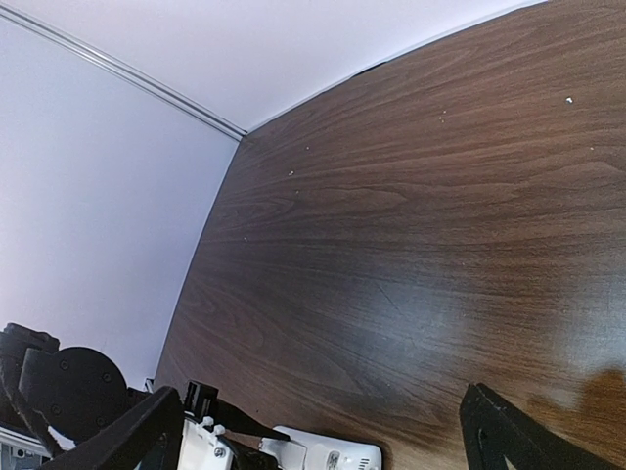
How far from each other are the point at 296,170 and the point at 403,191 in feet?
0.779

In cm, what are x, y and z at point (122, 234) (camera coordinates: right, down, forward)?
(-48.4, 0.4, 72.9)

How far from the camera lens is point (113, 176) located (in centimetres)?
71.8

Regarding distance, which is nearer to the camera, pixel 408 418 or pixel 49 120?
pixel 408 418

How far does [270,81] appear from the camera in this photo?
649mm

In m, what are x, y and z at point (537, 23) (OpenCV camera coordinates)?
(0.236, -0.224, 0.252)

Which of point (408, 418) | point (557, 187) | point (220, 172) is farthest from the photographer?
point (220, 172)

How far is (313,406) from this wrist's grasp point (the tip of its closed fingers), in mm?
238

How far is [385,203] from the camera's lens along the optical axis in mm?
338

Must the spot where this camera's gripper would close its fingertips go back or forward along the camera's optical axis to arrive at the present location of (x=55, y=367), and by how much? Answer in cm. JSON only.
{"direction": "forward", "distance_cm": 4.3}

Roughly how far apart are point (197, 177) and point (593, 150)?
0.862 m

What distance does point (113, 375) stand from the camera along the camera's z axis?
15.5 cm

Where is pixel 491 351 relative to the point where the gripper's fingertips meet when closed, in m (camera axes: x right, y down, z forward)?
(0.118, 0.027, 0.105)

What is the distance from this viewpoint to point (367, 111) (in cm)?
43.4

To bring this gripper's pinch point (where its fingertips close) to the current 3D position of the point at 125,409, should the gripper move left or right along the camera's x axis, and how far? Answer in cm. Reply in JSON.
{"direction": "left", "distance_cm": 11.1}

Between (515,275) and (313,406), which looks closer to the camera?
(515,275)

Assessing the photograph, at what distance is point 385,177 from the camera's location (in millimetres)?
353

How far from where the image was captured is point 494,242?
0.747ft

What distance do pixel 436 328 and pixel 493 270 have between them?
6.2cm

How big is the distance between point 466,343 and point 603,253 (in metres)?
0.116

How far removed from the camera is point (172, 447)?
8.1 cm

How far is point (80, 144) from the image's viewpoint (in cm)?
66.2

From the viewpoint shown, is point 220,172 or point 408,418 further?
point 220,172

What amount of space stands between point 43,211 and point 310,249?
0.681 meters

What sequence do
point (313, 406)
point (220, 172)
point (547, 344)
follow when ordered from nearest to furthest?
point (547, 344), point (313, 406), point (220, 172)

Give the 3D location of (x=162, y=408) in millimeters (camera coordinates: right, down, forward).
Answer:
(-45, 51, 79)

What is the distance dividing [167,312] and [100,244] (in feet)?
0.812
